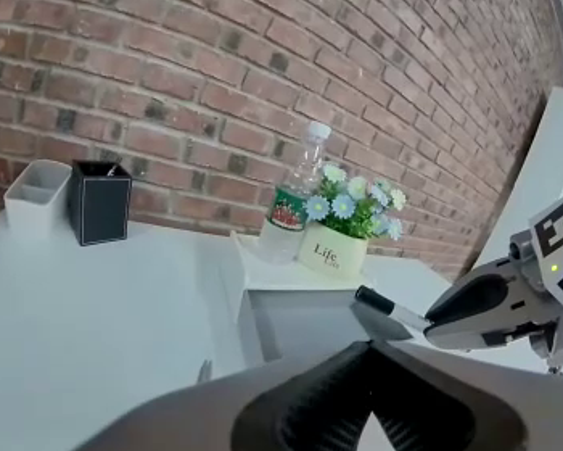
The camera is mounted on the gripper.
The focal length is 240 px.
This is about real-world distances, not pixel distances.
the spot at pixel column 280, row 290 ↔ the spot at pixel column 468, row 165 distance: 37.1 inches
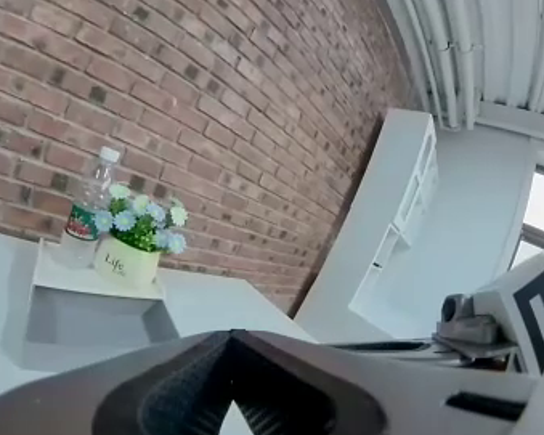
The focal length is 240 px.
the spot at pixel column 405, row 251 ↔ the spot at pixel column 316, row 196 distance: 50.8 inches
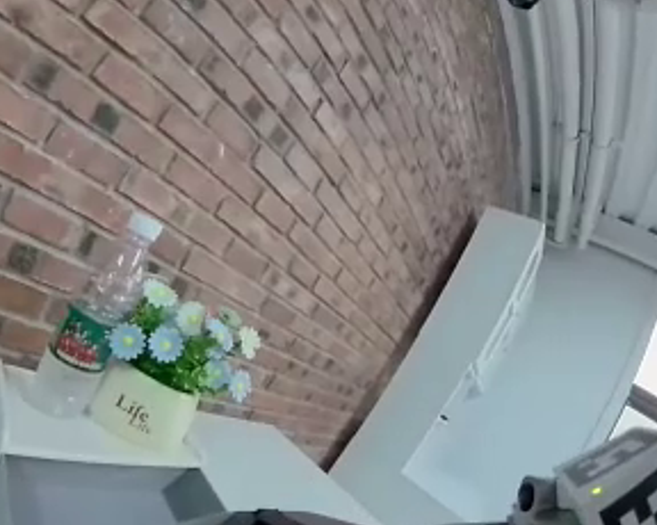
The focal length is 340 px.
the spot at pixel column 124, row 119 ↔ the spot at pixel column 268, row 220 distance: 13.5 inches
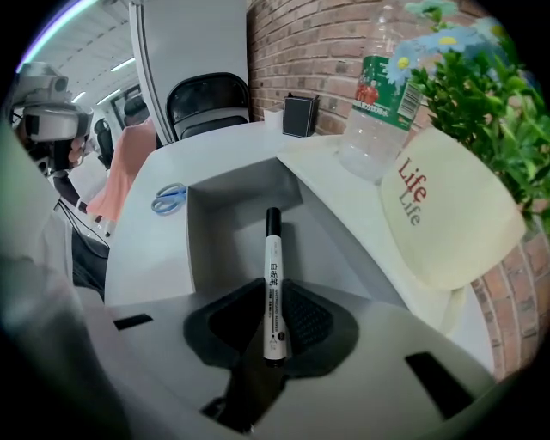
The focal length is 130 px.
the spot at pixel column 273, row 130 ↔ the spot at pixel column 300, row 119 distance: 4.8 inches
